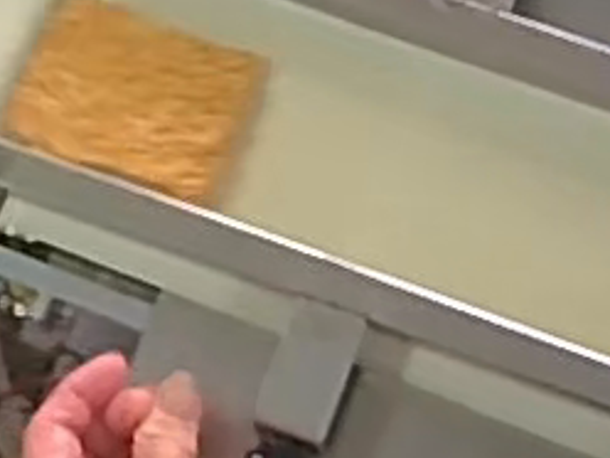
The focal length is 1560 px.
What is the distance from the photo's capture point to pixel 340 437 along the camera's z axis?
644 mm

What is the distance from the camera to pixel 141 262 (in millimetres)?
645

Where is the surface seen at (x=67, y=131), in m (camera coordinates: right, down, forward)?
(-0.099, -0.041, 0.654)

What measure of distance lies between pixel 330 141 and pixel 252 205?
4.4cm

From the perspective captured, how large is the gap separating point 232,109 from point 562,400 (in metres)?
0.180

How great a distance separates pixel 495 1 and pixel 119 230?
0.183 metres

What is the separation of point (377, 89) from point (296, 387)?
0.426 ft

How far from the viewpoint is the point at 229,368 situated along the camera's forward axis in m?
0.631

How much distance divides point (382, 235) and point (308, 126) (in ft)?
0.182

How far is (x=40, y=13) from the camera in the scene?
2.240ft

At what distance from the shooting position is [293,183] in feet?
2.182

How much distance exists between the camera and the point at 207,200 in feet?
2.110

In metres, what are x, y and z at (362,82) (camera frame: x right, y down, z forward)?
(0.024, -0.061, 0.653)

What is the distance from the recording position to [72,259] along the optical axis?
665mm

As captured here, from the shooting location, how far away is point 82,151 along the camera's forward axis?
2.138 feet

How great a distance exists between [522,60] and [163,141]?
0.497 ft

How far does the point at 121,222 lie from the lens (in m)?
0.653

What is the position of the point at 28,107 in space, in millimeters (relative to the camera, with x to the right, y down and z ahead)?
(-117, -51, 661)
